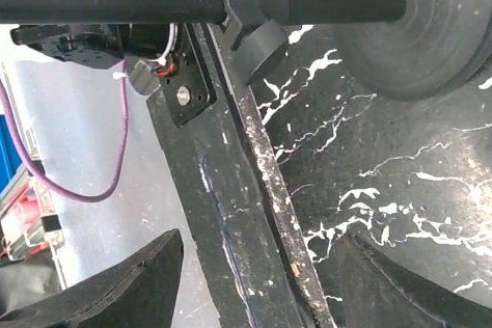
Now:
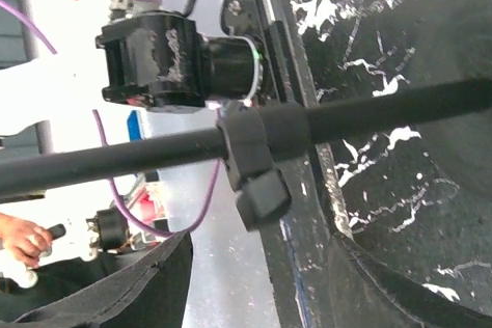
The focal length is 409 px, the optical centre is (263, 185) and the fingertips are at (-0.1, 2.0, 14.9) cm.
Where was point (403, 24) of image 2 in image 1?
out of view
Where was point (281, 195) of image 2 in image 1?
[280, 39]
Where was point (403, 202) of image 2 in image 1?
[325, 124]
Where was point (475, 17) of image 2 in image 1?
out of view
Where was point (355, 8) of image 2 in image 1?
out of view
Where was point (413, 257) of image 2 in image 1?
[338, 170]
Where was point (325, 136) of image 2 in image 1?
[296, 17]
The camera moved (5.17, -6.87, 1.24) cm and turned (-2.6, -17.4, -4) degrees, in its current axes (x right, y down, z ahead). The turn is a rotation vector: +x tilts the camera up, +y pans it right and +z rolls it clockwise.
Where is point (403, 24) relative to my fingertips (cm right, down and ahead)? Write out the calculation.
In image 1: out of view, so can't triangulate
Depth ≈ 26.2 cm
Right of the camera ≈ 9.1 cm
Down from the camera ≈ -10.5 cm
Offset = (right, down, depth) − fingertips = (9.1, -10.5, 26.2) − (-0.1, 2.0, 14.9) = (9.2, -12.5, 11.3) cm
Between the fingers? no
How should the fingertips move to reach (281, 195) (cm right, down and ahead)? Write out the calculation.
In image 1: (280, 39)
Lens distortion: small
With the camera's turn undone = (280, 39) rotated by (2.6, 17.4, 4) degrees = (424, 13)
Disparity in y = 13 − 195 = -182 px
Pixels from centre = 13 − 185 = -172 px
Depth = (focal length × move down − pixels from centre × move ahead) / disparity = (409 × (-6.87) − (-172) × 1.24) / (-182) = (-2809.83 − (-213.28)) / (-182) = -2596.55 / (-182) = 14.3 cm
Right of the camera = (x − centre x) × depth / focal length = (281 − 263) × 14.3 / 409 = 0.6 cm
Down from the camera = (y − centre y) × depth / focal length = (195 − 185) × 14.3 / 409 = 0.3 cm
Offset = (right, down, depth) − fingertips = (0.6, 0.3, 14.3) − (-0.1, 2.0, 14.9) = (0.7, -1.7, -0.6) cm
Between the fingers? maybe
